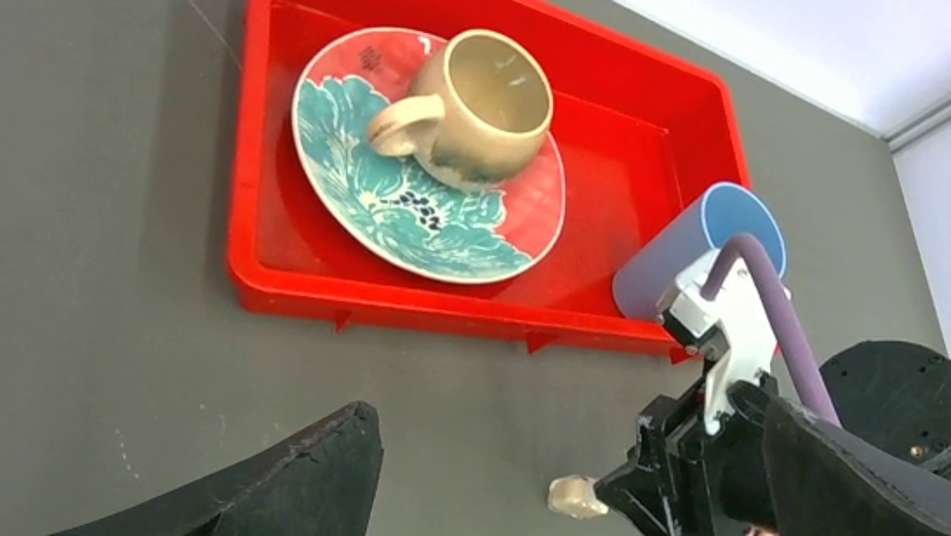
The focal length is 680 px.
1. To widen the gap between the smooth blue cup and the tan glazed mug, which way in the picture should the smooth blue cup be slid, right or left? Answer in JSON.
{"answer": "right"}
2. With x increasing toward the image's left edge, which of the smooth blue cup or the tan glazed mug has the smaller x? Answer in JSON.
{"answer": "the smooth blue cup"}
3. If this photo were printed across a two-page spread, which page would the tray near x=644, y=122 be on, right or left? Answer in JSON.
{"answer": "right"}
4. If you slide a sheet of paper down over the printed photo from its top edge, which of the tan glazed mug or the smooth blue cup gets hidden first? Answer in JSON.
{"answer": "the tan glazed mug"}
